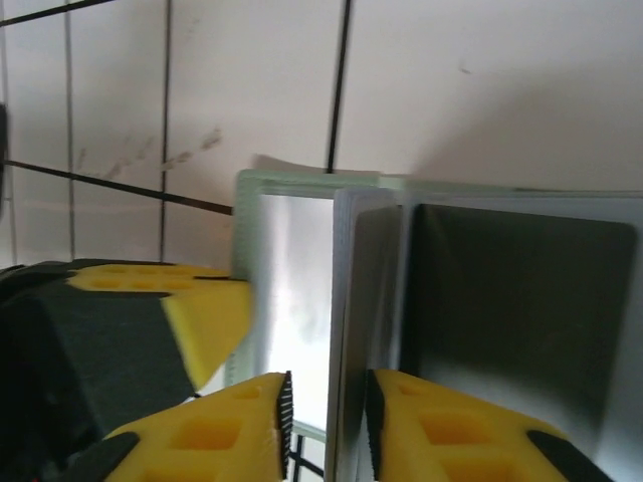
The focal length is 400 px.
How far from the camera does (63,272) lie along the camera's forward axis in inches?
5.57

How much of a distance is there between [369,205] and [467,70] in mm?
58

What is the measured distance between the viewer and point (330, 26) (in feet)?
0.456

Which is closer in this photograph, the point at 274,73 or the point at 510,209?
the point at 510,209

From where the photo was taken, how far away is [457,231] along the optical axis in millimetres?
116

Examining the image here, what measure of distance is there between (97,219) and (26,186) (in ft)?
0.344

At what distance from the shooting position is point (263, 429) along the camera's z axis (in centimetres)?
6.6

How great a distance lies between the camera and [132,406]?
0.127 meters

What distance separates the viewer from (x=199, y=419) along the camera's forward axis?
6.9 centimetres

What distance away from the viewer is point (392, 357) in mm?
130

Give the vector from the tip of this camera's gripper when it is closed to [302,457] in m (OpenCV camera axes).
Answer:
(-0.010, 0.056, 0.076)

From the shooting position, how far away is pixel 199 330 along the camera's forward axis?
0.133 m

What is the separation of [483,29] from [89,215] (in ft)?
0.786

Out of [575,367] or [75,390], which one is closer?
[575,367]

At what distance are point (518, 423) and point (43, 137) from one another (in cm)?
32.3

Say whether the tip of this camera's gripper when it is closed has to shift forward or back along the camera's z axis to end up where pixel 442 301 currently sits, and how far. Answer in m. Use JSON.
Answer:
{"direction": "forward", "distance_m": 0.027}

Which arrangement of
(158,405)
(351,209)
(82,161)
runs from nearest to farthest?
(351,209) < (158,405) < (82,161)

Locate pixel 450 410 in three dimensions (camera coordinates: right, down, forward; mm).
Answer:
(23, 29, 69)

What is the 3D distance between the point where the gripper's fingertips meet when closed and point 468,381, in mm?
48

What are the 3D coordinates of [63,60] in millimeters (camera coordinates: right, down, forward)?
(-161, -116, 246)

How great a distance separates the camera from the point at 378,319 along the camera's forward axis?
0.358ft

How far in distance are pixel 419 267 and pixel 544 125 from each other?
2.06 inches

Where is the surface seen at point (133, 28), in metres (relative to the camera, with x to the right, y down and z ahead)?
(-0.097, -0.112, 0.203)

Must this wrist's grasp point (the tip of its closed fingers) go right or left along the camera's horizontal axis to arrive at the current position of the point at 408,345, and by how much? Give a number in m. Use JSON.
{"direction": "right", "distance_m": 0.026}

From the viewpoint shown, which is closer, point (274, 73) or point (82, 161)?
point (274, 73)

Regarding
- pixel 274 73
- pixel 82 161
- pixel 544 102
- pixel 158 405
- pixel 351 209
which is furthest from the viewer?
pixel 82 161
